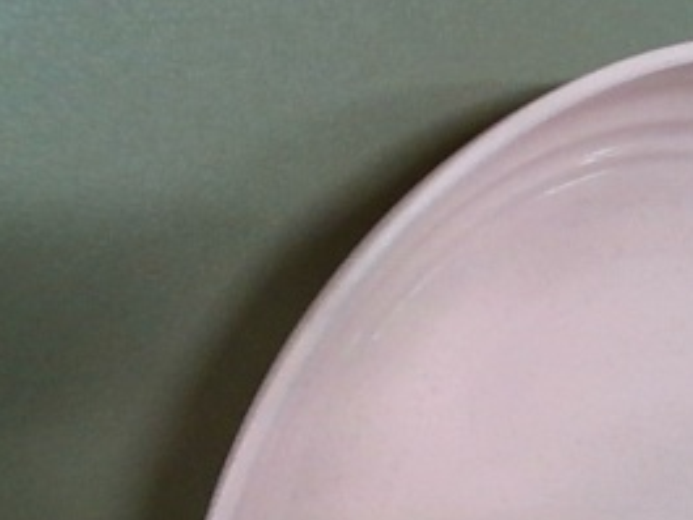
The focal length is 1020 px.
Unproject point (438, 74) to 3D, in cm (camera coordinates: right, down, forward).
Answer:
(1.5, -3.1, 16.7)

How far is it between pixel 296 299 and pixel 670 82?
70mm

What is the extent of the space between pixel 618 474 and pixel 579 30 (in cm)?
8.2

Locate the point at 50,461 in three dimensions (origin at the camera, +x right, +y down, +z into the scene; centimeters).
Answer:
(-4.4, 3.0, 15.0)

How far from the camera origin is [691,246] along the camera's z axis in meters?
0.19

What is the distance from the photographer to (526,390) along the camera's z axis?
7.07 inches

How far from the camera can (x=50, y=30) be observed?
0.14 metres

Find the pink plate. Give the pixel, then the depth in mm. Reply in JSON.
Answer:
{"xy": [676, 435], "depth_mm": 196}

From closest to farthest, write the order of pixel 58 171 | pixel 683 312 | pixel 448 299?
pixel 58 171
pixel 448 299
pixel 683 312

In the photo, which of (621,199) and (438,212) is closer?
(438,212)

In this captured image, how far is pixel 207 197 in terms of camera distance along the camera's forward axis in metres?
0.15

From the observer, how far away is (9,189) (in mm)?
142

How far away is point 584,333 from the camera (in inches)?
7.20

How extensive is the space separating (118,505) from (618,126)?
10.1 centimetres

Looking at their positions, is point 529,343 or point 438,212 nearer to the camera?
point 438,212

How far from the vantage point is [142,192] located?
15.0cm

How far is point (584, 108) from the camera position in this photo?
0.16 metres

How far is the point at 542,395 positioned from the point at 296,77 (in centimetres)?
7.2
